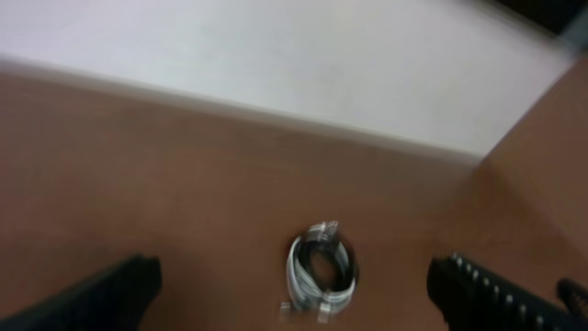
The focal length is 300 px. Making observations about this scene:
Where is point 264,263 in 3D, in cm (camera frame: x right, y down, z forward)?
(-4.4, 13.5, 41.3)

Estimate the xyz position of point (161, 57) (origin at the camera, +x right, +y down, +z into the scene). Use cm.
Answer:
(-25.1, -20.1, 55.1)

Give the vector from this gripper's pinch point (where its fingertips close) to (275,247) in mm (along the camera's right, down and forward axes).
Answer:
(-30, 88, 347)

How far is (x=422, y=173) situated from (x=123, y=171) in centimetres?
72.9

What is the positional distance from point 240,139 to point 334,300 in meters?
0.36

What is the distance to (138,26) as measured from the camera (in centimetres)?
51.0

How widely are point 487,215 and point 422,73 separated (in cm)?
41.7

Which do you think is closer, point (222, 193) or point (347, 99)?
point (222, 193)

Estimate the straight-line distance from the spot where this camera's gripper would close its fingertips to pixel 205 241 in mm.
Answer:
339

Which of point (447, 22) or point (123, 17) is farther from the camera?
point (447, 22)

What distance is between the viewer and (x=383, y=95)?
0.74 meters

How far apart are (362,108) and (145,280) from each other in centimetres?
71.3

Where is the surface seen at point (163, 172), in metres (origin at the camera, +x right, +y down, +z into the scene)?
(-0.211, 0.011, 0.472)

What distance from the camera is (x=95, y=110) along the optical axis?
20.62 inches

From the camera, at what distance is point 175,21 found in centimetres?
52.0

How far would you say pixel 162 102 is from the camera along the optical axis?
0.60 m

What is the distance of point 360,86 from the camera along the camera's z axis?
0.71 m

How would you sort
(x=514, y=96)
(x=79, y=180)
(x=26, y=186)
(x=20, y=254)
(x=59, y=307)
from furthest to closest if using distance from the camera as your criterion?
1. (x=514, y=96)
2. (x=79, y=180)
3. (x=26, y=186)
4. (x=20, y=254)
5. (x=59, y=307)

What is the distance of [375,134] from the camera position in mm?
822

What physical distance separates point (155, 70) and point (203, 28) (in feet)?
0.40

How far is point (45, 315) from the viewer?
0.191 feet

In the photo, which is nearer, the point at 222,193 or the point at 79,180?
the point at 79,180

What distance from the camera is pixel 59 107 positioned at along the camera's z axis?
0.50 m

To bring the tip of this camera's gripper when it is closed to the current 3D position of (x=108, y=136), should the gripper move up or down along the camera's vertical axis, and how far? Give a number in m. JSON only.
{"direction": "up", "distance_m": 0.082}

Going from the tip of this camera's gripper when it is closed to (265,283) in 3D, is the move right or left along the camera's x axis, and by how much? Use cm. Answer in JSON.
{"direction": "left", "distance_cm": 3.9}

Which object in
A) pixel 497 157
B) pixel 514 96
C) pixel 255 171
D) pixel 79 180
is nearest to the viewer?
pixel 79 180

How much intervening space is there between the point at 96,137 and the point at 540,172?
111.3 cm
